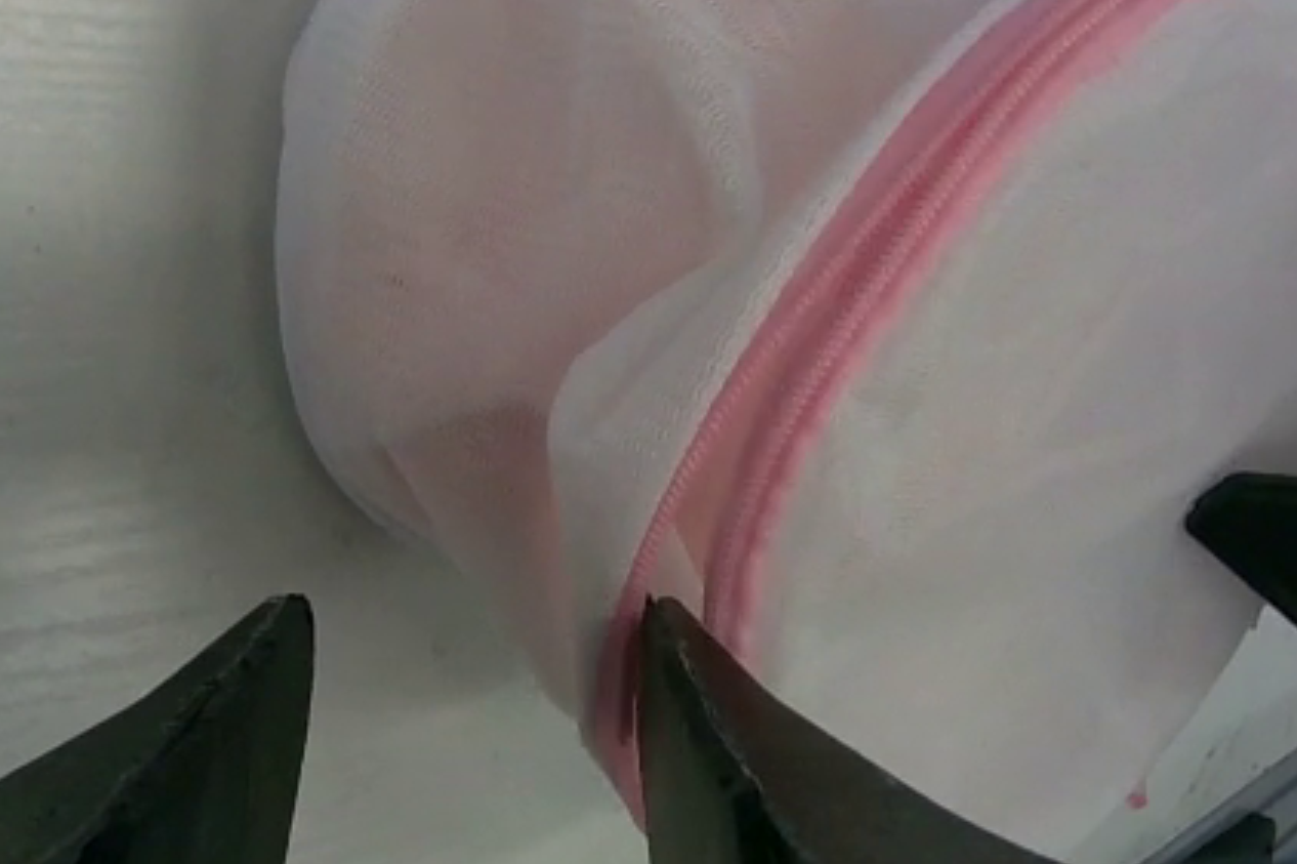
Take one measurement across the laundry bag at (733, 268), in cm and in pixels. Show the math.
True size ~ 16.8 cm
Endpoints: (291, 69), (1210, 483)
Size in the image = sqrt((1210 - 291)**2 + (483 - 69)**2) = 1008 px
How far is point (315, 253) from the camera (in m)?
0.188
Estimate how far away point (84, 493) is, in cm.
18.6
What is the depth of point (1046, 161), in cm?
14.0
